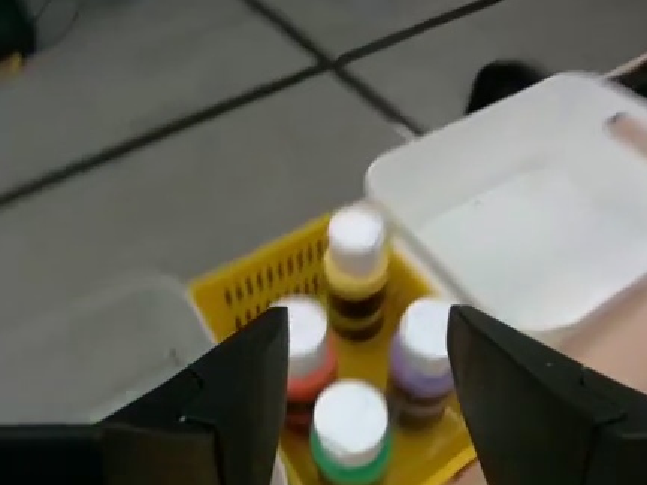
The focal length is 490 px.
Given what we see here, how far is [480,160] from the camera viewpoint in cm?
35.1

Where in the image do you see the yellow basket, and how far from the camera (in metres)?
(251, 285), 0.290 metres

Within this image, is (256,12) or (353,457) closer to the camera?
(353,457)

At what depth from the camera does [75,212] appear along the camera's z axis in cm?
161.2

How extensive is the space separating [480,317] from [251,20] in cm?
255.2

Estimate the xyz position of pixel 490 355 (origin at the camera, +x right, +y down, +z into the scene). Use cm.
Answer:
(2.9, 2.0, 8.4)

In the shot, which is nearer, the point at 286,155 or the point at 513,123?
the point at 513,123

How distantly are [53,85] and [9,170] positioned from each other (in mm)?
549

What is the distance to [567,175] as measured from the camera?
14.77 inches

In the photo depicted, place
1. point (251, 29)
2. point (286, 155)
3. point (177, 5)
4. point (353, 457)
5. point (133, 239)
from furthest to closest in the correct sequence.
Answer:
point (177, 5) → point (251, 29) → point (286, 155) → point (133, 239) → point (353, 457)

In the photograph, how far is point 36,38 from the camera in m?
2.430

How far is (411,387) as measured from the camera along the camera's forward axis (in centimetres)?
21.0

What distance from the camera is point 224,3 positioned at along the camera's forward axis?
2.497m

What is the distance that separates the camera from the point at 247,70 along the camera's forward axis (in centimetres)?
208.7

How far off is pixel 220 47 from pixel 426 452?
7.480ft

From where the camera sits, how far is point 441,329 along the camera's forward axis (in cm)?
19.4

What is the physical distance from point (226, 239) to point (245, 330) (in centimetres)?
142.9

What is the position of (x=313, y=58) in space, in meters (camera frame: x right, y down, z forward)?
(-0.045, -0.805, 2.125)
